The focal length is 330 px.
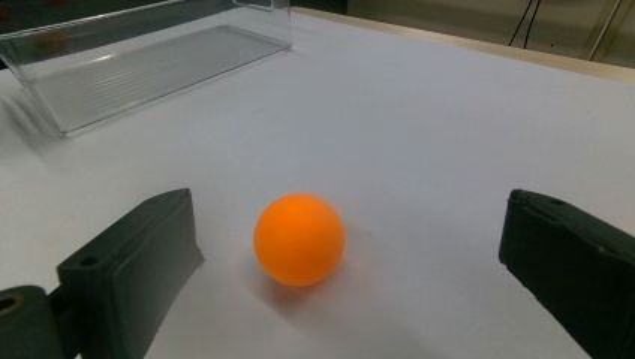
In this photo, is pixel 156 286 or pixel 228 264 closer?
pixel 156 286

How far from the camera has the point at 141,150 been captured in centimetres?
23.9

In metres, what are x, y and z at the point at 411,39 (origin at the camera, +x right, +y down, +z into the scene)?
(0.110, -0.162, 0.377)

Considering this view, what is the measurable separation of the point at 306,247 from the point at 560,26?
1427 millimetres

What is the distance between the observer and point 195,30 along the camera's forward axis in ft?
0.944

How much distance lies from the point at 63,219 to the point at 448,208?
220 mm

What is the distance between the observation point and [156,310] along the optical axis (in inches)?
2.74

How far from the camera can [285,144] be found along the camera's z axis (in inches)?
9.21

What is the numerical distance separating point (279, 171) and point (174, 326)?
0.106m

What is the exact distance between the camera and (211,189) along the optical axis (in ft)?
0.659

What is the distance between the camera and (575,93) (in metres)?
0.261

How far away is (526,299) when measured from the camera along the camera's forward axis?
13.5 centimetres

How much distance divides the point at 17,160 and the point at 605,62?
1522 mm

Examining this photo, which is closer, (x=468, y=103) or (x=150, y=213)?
(x=150, y=213)

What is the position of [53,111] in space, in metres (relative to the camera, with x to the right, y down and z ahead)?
(-0.197, -0.051, 0.242)

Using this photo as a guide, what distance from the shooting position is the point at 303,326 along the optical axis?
0.437 feet

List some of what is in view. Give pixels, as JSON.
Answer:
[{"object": "clear plastic tray", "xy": [150, 68]}]

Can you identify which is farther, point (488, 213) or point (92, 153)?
point (92, 153)
